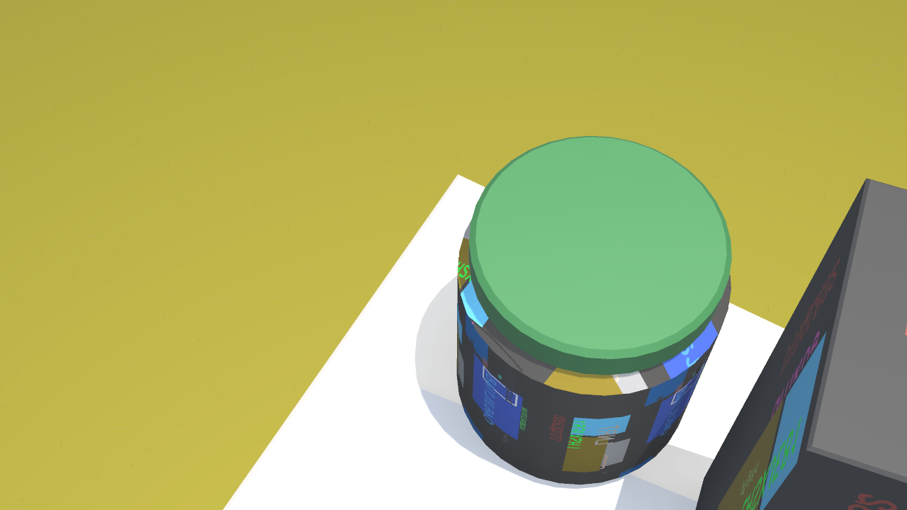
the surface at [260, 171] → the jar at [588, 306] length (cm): 107.3
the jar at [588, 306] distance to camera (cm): 34.0
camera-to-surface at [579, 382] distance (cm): 34.6
